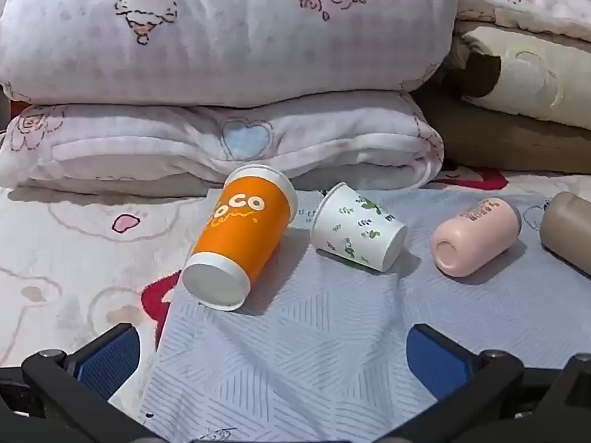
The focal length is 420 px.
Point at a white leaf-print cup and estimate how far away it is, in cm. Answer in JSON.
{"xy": [356, 229], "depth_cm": 40.1}
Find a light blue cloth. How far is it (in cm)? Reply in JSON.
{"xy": [291, 349], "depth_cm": 33.9}
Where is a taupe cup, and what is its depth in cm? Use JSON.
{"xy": [579, 233], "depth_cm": 38.9}
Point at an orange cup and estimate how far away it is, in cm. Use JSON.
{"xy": [241, 237], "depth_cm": 37.5}
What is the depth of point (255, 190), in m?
0.412
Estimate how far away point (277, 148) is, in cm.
54.1
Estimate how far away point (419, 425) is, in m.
0.066
